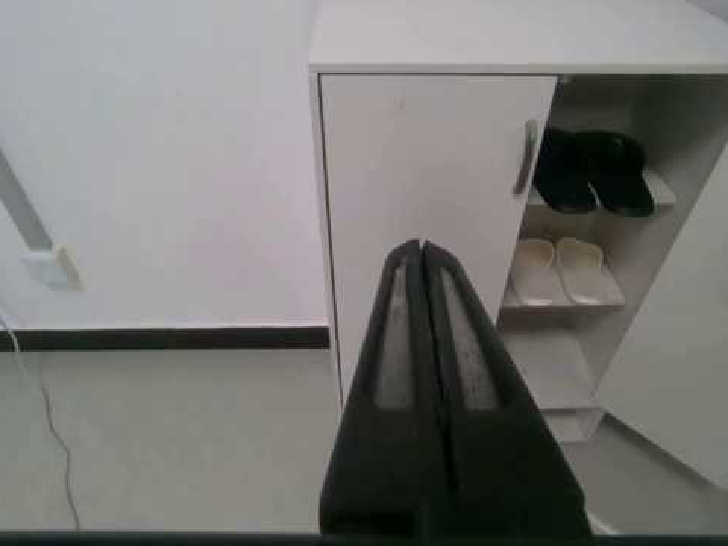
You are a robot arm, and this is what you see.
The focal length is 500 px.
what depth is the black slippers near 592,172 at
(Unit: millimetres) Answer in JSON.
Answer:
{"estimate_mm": 759}
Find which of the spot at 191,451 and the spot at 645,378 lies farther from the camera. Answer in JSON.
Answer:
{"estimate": "spot at 191,451"}
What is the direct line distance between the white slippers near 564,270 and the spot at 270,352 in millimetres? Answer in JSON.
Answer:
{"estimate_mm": 737}
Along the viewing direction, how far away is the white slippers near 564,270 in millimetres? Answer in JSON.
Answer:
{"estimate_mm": 919}
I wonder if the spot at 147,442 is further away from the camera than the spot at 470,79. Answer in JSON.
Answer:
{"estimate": true}
